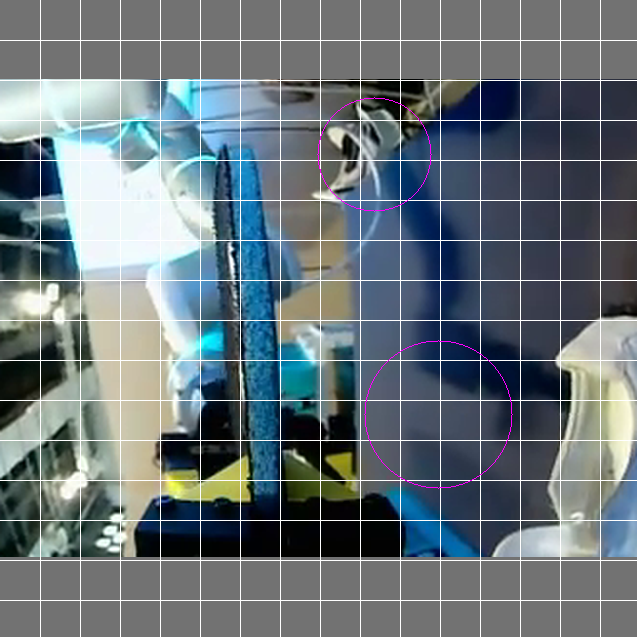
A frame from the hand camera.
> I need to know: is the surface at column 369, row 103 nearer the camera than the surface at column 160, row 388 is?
yes
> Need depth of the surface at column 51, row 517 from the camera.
around 6.01 meters
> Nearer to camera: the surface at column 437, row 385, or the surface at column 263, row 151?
the surface at column 437, row 385
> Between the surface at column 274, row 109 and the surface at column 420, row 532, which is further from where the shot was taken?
the surface at column 274, row 109
